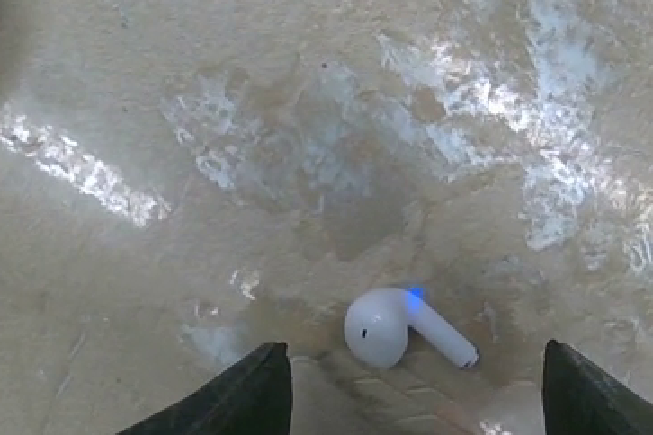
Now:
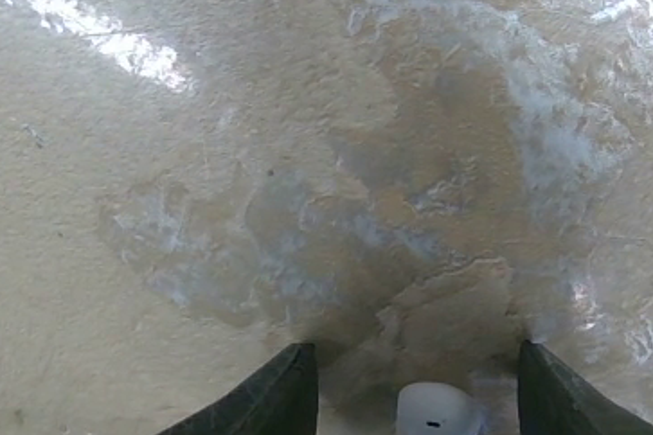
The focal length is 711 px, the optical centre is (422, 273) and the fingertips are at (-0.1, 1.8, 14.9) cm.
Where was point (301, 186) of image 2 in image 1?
[349, 79]
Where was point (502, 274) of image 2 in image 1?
[517, 175]
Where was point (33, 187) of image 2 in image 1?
[109, 64]
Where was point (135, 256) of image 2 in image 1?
[190, 136]
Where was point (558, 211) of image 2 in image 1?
[568, 118]
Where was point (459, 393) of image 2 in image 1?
[472, 297]
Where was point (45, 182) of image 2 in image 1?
[122, 59]
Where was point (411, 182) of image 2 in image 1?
[444, 82]
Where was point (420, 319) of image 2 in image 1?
[441, 215]
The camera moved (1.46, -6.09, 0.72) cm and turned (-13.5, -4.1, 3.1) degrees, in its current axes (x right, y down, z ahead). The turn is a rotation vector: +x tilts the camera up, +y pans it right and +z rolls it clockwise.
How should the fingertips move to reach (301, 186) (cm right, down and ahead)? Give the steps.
In image 1: (349, 79)
Lens distortion: small
Without the rotation = (349, 79) rotated by (13.5, 4.1, -3.1) degrees = (379, -112)
Disparity in y = -112 − 186 = -298 px
Pixels from centre = -112 − 273 = -385 px
Depth = (focal length × move down − pixels from centre × move ahead) / disparity = (711 × (-6.09) − (-385) × 0.72) / (-298) = (-4329.99 − (-277.2)) / (-298) = -4052.79 / (-298) = 13.6 cm
Right of the camera = (x − centre x) × depth / focal length = (301 − 422) × 13.6 / 711 = -2.3 cm
Down from the camera = (y − centre y) × depth / focal length = (186 − 273) × 13.6 / 711 = -1.7 cm
From the fingertips = (right, down, depth) − fingertips = (-2.3, -1.7, 13.6) − (-0.1, 1.8, 14.9) = (-2.2, -3.5, -1.3) cm
Is that point where the fingertips would close? no
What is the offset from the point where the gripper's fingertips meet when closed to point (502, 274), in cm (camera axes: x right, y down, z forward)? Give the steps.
In image 1: (517, 175)
Lens distortion: small
Without the rotation = (517, 175) rotated by (13.5, 4.1, -3.1) degrees = (567, -14)
Disparity in y = -14 − 274 = -288 px
Pixels from centre = -14 − 273 = -287 px
Depth = (focal length × move down − pixels from centre × move ahead) / disparity = (711 × (-6.09) − (-287) × 0.72) / (-288) = (-4329.99 − (-206.64)) / (-288) = -4123.35 / (-288) = 14.3 cm
Right of the camera = (x − centre x) × depth / focal length = (502 − 422) × 14.3 / 711 = 1.6 cm
Down from the camera = (y − centre y) × depth / focal length = (274 − 273) × 14.3 / 711 = 0.0 cm
From the fingertips = (right, down, depth) − fingertips = (1.6, 0.0, 14.3) − (-0.1, 1.8, 14.9) = (1.7, -1.8, -0.6) cm
Is that point where the fingertips would close? maybe
